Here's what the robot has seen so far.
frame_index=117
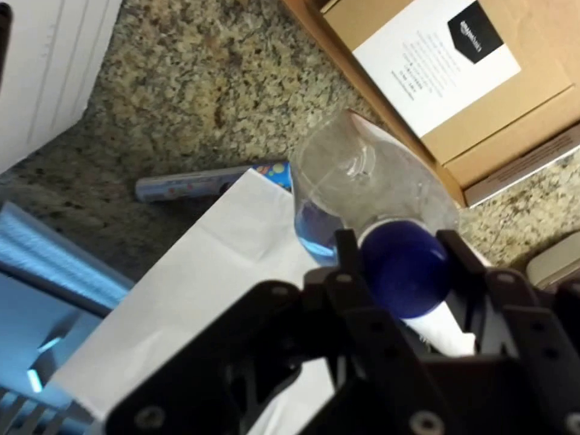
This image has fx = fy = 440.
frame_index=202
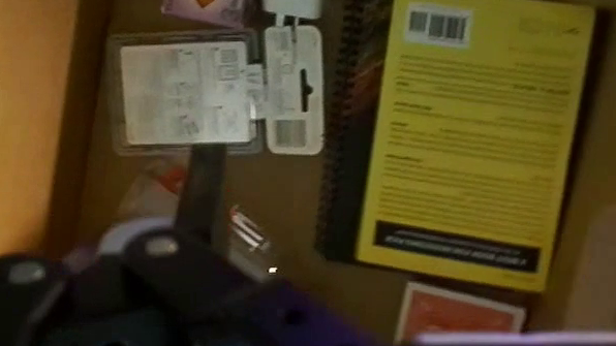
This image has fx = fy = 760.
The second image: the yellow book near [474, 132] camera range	55 cm
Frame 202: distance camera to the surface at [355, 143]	59 cm
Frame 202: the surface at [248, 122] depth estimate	59 cm
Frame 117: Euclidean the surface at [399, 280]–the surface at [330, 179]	7 cm
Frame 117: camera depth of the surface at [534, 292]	12 cm
